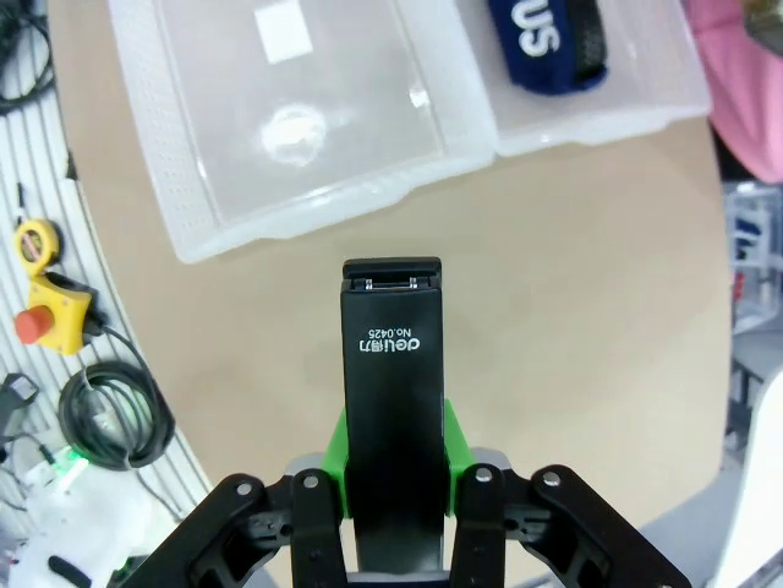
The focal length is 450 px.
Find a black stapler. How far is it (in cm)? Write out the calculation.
Position in the image: (392, 369)
Opposite edges: (346, 416), (444, 414)
Span in the image = sqrt((444 - 346)**2 + (416 - 414)**2) = 98 px
Real span ~ 2.5 cm
Distance from the camera = focal length * real span / span in the image = 450 * 2.5 / 98 = 11.5 cm
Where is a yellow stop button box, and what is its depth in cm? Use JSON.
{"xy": [49, 300], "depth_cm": 39.7}
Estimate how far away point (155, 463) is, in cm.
50.5
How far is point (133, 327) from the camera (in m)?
0.343
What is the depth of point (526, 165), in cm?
34.8
